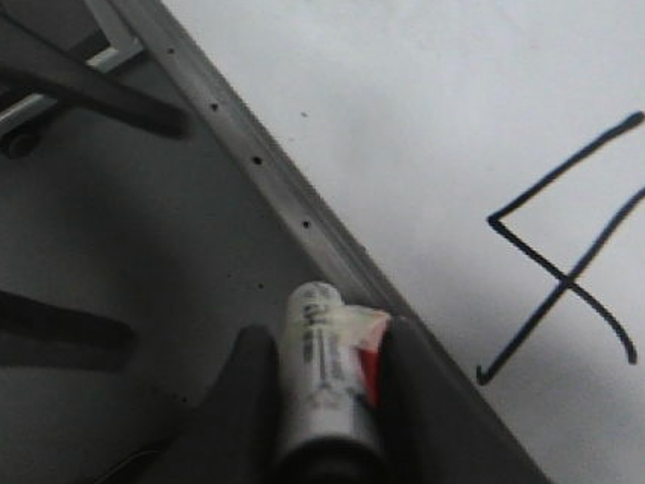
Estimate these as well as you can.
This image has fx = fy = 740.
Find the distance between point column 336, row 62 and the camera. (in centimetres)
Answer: About 25.3 centimetres from the camera.
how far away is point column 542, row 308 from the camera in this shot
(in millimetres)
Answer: Around 221 millimetres.
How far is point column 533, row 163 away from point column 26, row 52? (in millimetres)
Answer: I get 138 millimetres.
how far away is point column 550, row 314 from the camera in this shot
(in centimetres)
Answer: I'd estimate 22.0 centimetres.
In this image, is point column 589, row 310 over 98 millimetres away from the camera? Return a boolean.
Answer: True
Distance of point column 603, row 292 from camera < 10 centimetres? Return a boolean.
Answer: False
